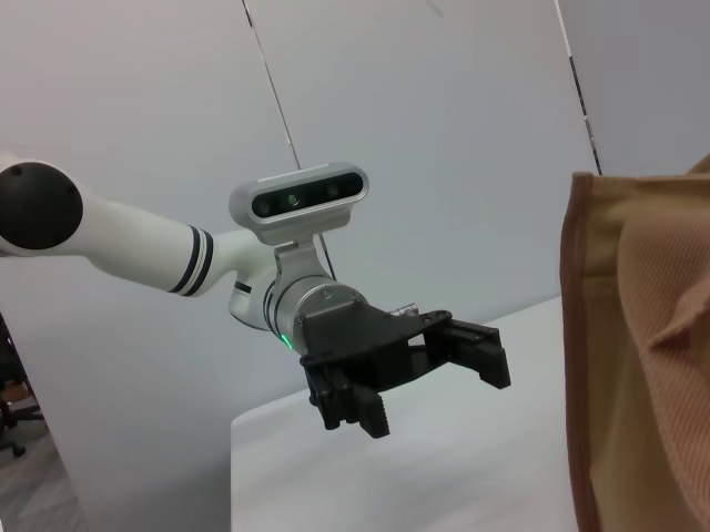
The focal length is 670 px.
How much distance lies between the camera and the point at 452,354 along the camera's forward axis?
0.436m

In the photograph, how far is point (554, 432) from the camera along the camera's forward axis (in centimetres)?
58.4

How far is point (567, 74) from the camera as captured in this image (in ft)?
2.999

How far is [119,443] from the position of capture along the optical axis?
2.786ft

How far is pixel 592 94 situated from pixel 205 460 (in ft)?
2.316

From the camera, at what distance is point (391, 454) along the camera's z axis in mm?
637

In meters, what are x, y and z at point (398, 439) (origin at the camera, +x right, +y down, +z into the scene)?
(0.036, 0.170, 0.665)

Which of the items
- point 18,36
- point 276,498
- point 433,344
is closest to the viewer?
point 433,344

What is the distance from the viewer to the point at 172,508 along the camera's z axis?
2.857 feet

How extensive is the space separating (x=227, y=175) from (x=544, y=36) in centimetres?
45.7

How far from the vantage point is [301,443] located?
731 millimetres

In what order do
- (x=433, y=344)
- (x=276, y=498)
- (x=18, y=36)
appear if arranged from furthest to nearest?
(x=18, y=36) > (x=276, y=498) > (x=433, y=344)

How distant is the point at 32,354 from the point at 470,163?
1.981 ft

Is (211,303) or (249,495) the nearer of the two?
(249,495)

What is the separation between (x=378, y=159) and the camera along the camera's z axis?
0.885 metres

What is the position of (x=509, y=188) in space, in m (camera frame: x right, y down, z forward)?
(0.202, -0.108, 0.923)

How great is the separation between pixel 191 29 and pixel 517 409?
1.925ft

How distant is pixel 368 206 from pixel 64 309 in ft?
1.305

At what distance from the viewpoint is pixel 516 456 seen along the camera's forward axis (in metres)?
0.566

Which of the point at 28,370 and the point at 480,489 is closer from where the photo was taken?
the point at 480,489

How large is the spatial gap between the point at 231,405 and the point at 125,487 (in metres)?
0.164

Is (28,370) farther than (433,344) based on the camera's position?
Yes

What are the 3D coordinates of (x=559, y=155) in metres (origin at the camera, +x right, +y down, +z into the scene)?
(0.271, -0.154, 0.928)
